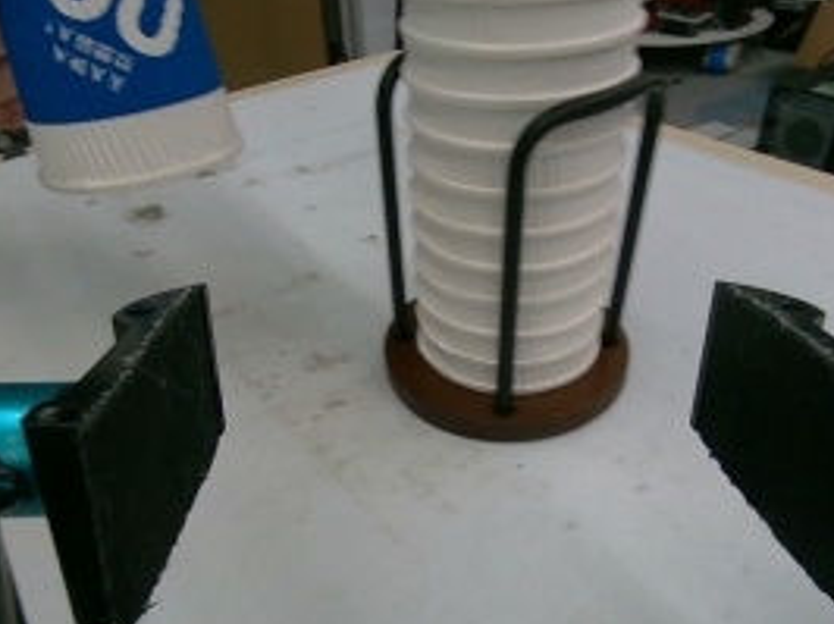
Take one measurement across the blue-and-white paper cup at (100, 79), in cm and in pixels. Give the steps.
Real size ≈ 6.3 cm
Endpoints: (22, 100), (210, 51)
Apparent size = sqrt((210 - 22)^2 + (100 - 51)^2) = 194 px
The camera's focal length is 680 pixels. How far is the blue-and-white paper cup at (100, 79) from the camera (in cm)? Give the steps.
Depth = focal length * real size / apparent size = 680 * 6.3 / 194 = 22.1 cm
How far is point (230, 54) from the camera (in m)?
1.879
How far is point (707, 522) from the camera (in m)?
0.232
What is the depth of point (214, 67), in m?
0.237
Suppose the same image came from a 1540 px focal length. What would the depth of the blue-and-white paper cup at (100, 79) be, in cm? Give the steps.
Depth = focal length * real size / apparent size = 1540 * 6.3 / 194 = 50.0 cm
